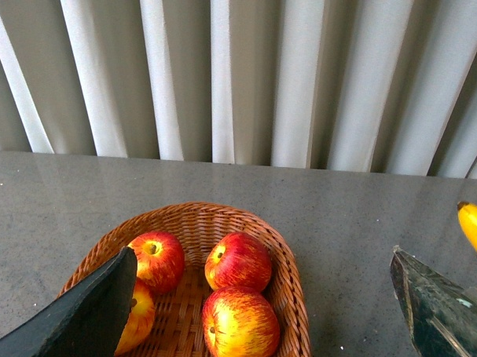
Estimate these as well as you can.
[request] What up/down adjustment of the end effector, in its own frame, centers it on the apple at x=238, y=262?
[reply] down: 15.5 centimeters
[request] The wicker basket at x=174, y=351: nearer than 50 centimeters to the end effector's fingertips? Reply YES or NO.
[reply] YES
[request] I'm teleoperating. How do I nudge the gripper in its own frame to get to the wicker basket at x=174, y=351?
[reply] left: 6.6 centimeters, then down: 22.3 centimeters, then forward: 11.2 centimeters
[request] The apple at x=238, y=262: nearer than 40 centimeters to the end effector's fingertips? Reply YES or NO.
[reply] YES
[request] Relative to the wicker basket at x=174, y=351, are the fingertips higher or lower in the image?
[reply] higher
